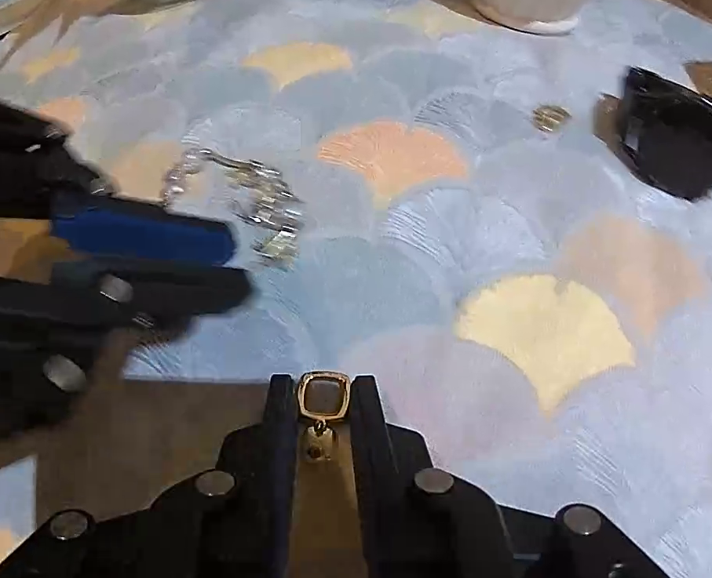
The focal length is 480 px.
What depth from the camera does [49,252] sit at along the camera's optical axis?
16.4 centimetres

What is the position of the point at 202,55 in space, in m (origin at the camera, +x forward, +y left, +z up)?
(0.245, 0.087, 0.135)

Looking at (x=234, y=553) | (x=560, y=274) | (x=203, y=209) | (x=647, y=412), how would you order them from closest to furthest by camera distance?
1. (x=234, y=553)
2. (x=647, y=412)
3. (x=560, y=274)
4. (x=203, y=209)

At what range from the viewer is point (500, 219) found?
166 mm

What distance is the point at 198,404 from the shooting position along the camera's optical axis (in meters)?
0.131

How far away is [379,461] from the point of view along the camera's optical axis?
3.58 inches

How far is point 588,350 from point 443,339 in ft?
0.151

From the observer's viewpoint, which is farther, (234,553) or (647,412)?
(647,412)

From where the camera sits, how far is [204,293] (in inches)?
5.11

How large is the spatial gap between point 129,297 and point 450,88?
175mm

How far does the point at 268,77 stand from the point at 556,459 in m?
0.211

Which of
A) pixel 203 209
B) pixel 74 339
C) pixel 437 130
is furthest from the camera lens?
pixel 437 130

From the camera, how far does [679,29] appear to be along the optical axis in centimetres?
25.6

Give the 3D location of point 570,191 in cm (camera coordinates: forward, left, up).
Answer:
(17.3, -8.4, 3.7)

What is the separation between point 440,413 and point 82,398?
0.355 feet

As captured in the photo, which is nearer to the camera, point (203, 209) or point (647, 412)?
point (647, 412)

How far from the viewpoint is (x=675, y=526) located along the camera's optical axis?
102 millimetres

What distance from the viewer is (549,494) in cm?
11.3

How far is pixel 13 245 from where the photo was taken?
16.7cm

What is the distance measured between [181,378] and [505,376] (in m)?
0.094

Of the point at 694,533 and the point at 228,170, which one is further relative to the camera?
the point at 228,170

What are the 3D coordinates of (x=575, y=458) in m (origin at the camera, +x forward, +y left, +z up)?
(0.118, -0.061, -0.047)

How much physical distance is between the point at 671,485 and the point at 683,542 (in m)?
0.018
